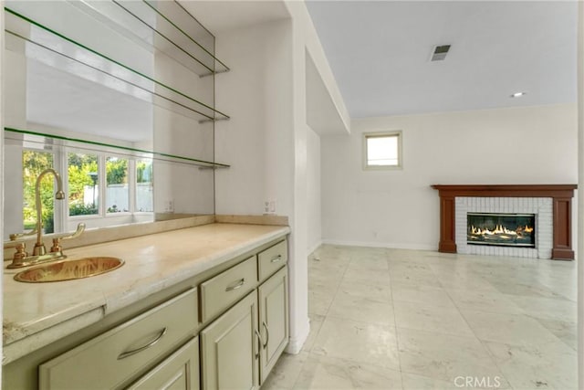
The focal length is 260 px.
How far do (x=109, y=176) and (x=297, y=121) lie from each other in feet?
4.19

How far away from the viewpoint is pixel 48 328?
541mm

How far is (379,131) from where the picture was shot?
17.9ft

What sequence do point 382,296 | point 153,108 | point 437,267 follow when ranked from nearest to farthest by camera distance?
1. point 153,108
2. point 382,296
3. point 437,267

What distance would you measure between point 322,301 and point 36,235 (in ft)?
7.99

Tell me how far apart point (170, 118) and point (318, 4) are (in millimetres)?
1510

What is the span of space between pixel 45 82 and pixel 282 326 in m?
1.84

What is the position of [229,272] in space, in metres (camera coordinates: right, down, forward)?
(-0.28, 0.35, 1.17)

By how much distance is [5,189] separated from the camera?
1033 mm

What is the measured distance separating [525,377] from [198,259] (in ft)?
7.17

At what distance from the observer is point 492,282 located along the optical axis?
11.0ft

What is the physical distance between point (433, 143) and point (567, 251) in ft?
9.19

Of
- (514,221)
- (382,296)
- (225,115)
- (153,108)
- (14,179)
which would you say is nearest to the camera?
(14,179)

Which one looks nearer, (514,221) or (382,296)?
(382,296)

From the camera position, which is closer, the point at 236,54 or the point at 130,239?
the point at 130,239

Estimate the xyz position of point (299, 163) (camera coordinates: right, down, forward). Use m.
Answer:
(0.06, -0.25, 2.07)

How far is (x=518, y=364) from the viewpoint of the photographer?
5.88 ft

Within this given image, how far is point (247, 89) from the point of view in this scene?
81.0 inches

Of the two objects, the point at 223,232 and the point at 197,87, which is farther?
the point at 197,87

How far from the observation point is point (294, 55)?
6.35 feet

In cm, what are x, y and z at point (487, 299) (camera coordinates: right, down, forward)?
(215, 114, 285)

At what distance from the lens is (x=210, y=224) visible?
2082 mm

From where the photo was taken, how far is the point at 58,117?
1.21m
